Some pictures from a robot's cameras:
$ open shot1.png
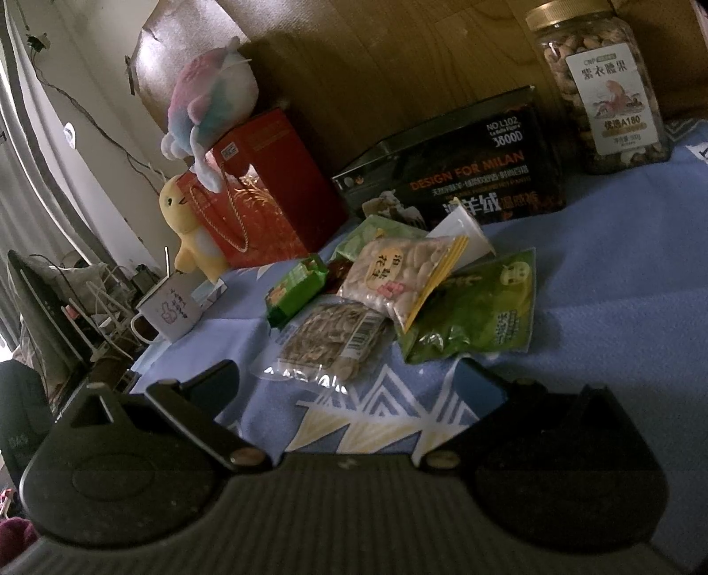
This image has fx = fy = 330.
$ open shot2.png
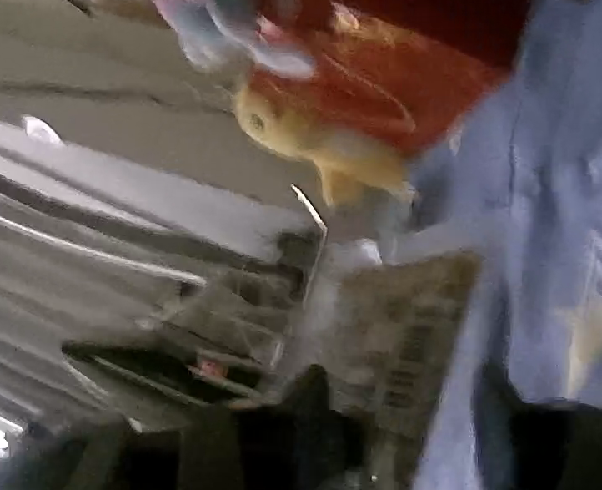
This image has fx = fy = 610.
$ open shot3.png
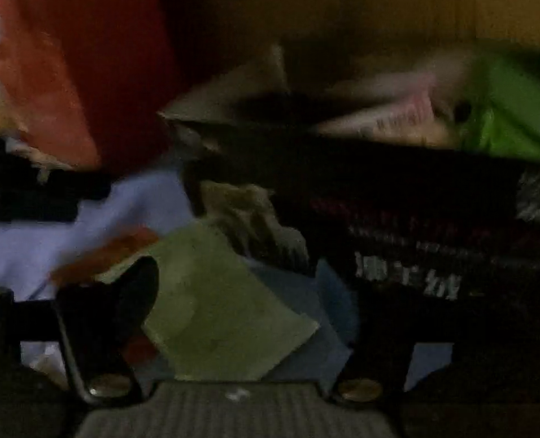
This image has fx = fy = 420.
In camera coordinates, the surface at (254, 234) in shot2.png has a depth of one hundred five centimetres.
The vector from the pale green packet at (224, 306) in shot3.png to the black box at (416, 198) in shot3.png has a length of nine centimetres.
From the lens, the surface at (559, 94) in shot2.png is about twenty-nine centimetres away.
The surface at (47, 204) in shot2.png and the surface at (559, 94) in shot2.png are one hundred eight centimetres apart.
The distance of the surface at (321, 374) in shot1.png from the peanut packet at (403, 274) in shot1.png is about eight centimetres.
